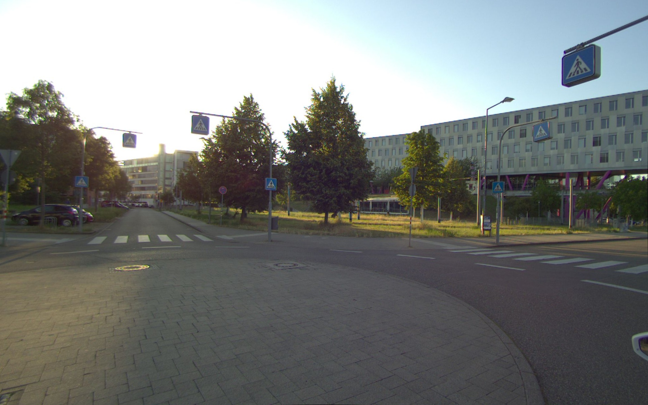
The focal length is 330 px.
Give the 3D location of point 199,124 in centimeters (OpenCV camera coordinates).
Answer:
(-598, -366, 1568)

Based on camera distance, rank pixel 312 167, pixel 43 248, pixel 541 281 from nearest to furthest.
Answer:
pixel 541 281 < pixel 43 248 < pixel 312 167

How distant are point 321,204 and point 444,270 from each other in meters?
14.4

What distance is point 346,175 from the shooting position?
22.5 meters

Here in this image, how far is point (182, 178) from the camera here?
146ft

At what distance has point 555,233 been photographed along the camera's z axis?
86.8 ft

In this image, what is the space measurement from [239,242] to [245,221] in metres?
13.1

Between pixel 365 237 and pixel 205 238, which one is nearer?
pixel 205 238

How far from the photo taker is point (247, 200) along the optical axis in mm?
32106

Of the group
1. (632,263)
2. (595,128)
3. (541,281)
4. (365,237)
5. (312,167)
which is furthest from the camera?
(595,128)

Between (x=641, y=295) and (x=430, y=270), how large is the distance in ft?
13.6

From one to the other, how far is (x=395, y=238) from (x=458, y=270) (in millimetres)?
9372

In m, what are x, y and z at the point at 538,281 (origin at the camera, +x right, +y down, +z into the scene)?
(4.93, 1.71, 7.71)

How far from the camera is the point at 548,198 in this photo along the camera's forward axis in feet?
207

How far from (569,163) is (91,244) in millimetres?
95063

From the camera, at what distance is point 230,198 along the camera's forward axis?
3045 cm

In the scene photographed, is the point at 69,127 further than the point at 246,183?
No

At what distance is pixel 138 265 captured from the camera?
8823mm

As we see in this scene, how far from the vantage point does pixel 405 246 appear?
1553 centimetres

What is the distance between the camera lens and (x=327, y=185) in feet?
75.2

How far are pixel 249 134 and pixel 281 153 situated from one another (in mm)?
5625

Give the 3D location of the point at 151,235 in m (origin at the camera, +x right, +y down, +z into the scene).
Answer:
(-9.31, 1.58, 17.71)
